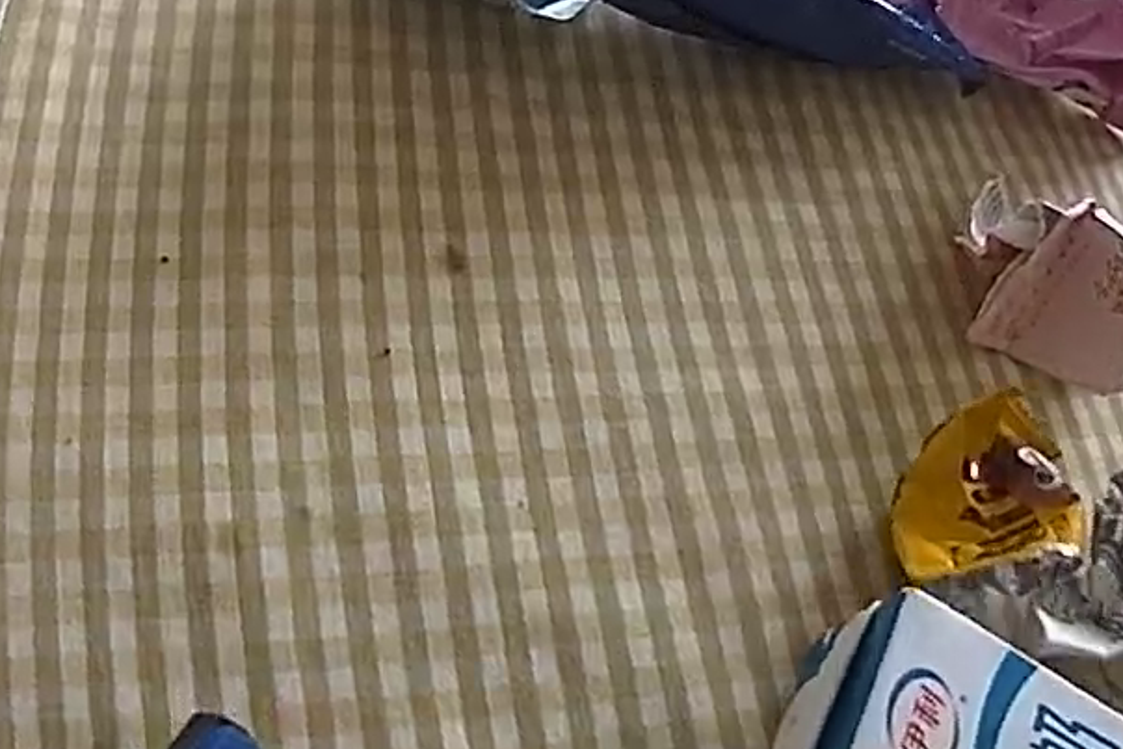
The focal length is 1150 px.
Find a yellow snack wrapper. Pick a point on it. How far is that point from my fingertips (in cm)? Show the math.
Where the fingertips would meet: pixel (732, 699), depth ~ 13.1 cm
Yellow snack wrapper: pixel (984, 487), depth ~ 26.0 cm
Forward = object depth - fingertip depth = 26.0 - 13.1 = 12.9 cm
Right of the fingertips ~ 5.8 cm
Down from the fingertips ~ -1.5 cm
Straight-line distance = sqrt(forward**2 + right**2 + down**2) = sqrt(12.9**2 + 5.8**2 + (-1.5)**2) = 14.2 cm
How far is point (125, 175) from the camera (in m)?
0.226
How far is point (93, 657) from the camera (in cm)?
18.1
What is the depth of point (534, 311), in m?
0.255
